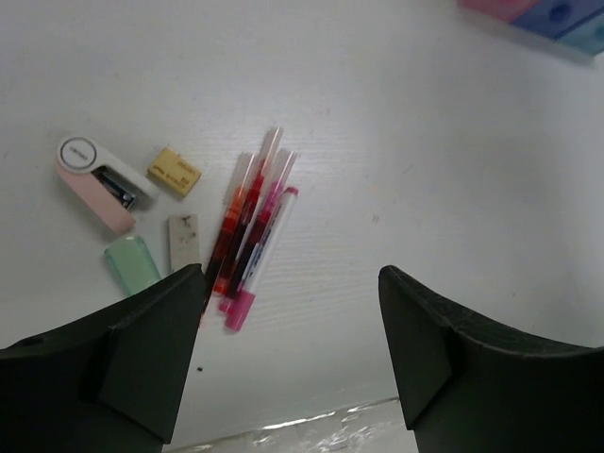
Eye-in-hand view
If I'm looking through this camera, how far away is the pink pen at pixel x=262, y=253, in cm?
The pink pen at pixel x=262, y=253 sits 28.9cm from the camera.
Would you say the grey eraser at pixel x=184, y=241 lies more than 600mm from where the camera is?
no
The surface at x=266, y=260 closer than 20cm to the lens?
no
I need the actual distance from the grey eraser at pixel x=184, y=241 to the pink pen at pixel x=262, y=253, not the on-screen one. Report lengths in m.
Between the grey eraser at pixel x=184, y=241 and the pink pen at pixel x=262, y=253, the distance is 0.059m.
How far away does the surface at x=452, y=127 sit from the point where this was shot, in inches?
The surface at x=452, y=127 is at a depth of 14.9in.
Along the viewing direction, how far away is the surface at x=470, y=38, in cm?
Along the camera's viewing axis, the surface at x=470, y=38 is 40.0cm out.
